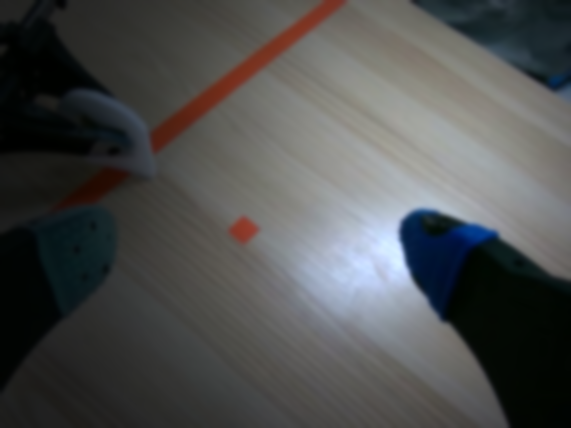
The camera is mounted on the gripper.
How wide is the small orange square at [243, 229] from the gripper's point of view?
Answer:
about 20 mm
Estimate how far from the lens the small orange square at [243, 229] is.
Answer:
about 305 mm
